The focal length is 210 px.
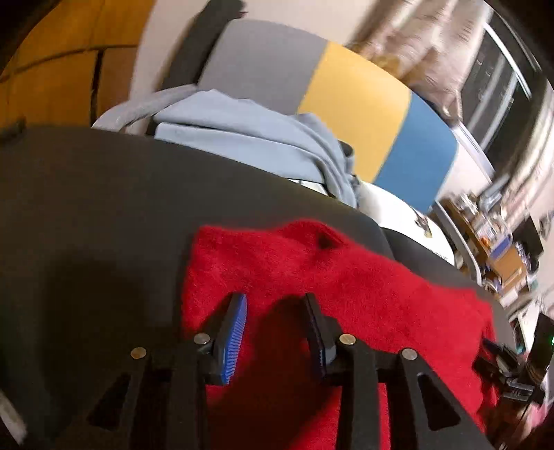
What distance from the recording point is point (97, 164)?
0.162 m

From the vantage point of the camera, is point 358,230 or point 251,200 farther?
point 358,230

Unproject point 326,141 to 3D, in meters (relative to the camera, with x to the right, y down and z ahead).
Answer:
(0.162, -0.297, 0.574)

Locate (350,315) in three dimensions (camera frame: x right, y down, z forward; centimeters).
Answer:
(5.0, 4.8, 12.4)

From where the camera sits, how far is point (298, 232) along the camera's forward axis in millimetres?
173

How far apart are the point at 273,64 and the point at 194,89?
0.284 m

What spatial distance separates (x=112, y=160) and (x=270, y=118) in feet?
1.476

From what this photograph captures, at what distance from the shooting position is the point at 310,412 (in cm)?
8.1

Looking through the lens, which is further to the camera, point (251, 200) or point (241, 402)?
point (251, 200)

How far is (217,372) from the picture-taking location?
0.206 ft

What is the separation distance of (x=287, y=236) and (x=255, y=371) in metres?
0.104

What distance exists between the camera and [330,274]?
143 millimetres

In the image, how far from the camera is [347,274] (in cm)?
14.4

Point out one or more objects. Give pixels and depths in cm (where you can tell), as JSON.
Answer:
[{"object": "light blue garment", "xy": [242, 132], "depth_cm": 45.7}, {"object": "dark table", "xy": [87, 208]}, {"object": "red knitted sweater", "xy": [346, 277], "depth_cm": 14.3}]

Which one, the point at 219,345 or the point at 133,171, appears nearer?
the point at 219,345

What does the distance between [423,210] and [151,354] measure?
109.6 cm

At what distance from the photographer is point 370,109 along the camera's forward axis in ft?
1.990

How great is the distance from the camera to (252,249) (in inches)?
5.68
